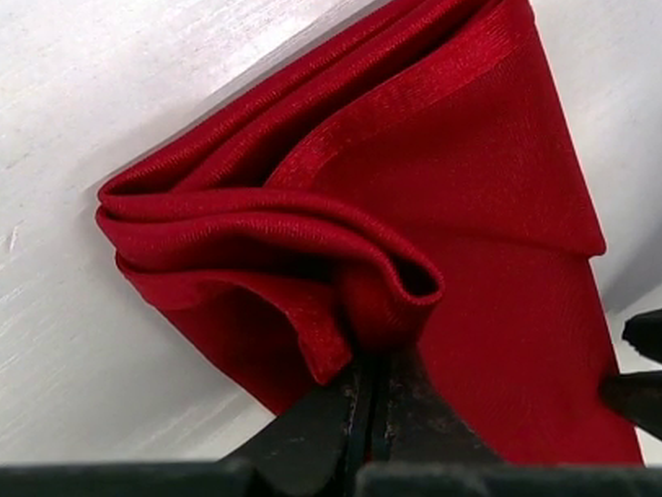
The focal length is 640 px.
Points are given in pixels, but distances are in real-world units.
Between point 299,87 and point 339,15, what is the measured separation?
1.6 centimetres

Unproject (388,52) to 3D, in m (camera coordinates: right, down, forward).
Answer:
(0.011, -0.036, 0.120)

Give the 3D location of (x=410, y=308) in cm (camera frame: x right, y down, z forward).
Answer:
(1.5, 1.1, 11.6)

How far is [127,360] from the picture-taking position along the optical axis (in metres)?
0.134

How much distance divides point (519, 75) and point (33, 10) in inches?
3.49

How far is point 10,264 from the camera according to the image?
0.117m

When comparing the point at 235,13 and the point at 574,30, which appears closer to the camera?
the point at 235,13

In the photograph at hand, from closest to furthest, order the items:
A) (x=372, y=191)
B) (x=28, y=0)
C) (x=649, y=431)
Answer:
(x=28, y=0)
(x=372, y=191)
(x=649, y=431)

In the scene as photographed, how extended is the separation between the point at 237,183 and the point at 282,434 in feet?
0.161

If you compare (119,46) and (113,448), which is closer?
(119,46)

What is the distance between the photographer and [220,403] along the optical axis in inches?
5.83

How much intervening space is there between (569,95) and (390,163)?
0.055m

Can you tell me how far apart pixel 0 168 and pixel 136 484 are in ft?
0.300

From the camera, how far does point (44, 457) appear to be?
0.136 metres

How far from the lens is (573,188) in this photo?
0.491ft

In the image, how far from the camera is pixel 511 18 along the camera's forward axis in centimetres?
12.5

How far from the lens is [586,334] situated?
0.171m

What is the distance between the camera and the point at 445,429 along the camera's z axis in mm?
85

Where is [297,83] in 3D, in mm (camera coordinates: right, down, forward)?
(-6, -30, 119)

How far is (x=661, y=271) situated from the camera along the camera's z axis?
7.83 inches

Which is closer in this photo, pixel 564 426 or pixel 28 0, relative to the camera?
pixel 28 0

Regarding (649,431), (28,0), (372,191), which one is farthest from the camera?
(649,431)

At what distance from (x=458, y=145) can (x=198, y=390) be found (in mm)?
78
